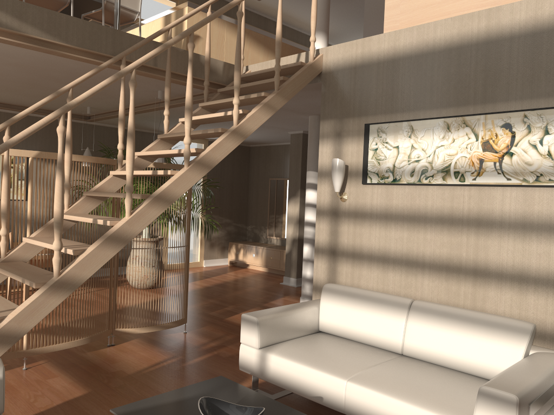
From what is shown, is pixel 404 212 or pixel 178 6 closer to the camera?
pixel 404 212

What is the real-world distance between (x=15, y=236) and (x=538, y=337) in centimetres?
363

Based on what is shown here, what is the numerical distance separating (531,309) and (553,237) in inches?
18.6

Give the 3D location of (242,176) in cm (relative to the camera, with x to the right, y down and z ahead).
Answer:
(-70, -61, 964)

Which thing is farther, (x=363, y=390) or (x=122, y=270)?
(x=122, y=270)

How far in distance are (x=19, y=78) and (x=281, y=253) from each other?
487 centimetres

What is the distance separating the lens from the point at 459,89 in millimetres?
3352

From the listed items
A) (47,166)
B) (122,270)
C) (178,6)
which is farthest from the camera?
(122,270)

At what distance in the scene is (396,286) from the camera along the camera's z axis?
3.67 m

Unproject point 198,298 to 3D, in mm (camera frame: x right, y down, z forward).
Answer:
(-1024, 1194, 6283)

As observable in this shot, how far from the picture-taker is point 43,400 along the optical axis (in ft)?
10.2

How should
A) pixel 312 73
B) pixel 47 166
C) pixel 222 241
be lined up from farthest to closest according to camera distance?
1. pixel 222 241
2. pixel 312 73
3. pixel 47 166

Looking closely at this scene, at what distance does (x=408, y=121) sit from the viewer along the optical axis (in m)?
3.60

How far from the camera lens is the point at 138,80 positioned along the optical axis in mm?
4797

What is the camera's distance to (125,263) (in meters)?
7.90

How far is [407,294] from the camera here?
361cm

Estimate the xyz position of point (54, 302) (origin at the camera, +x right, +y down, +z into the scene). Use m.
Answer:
(-1.23, 0.52, 2.65)

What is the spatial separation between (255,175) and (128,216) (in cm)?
675

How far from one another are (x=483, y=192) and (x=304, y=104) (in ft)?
8.30

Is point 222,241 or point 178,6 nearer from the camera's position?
point 178,6

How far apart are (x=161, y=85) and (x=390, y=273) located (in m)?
3.01

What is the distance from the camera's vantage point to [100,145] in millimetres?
7507

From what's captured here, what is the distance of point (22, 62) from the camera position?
14.0 ft
